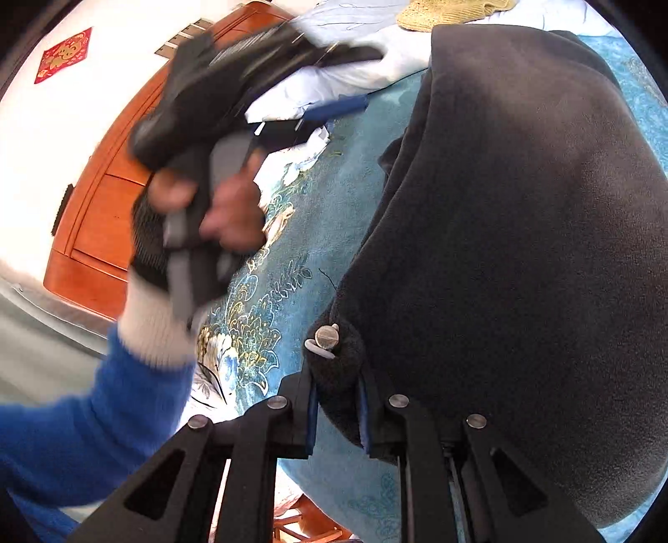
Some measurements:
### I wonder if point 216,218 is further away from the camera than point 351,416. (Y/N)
Y

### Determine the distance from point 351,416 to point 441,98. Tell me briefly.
They're about 28.8 cm apart.

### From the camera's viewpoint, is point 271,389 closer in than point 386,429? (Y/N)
N

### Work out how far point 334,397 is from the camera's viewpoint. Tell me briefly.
About 9.8 cm.

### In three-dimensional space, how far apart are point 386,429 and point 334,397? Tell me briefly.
Roughly 3.2 cm in a straight line.

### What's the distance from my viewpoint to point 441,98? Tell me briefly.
About 19.5 cm from the camera.

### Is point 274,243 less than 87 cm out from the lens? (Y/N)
Y

